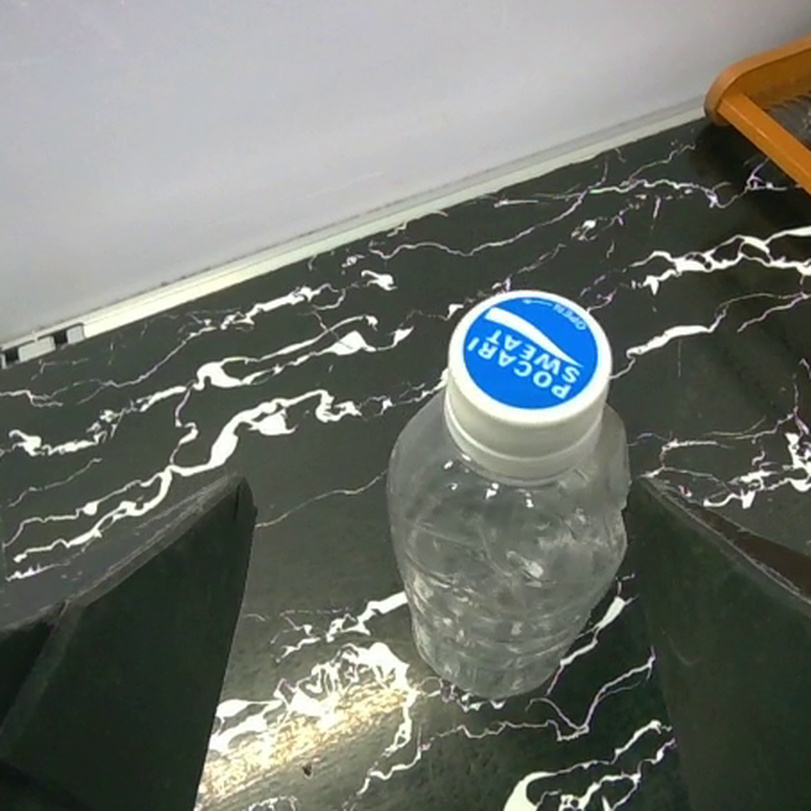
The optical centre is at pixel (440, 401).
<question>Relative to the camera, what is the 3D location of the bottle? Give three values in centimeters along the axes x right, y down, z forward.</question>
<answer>1.4, 1.9, 14.7</answer>
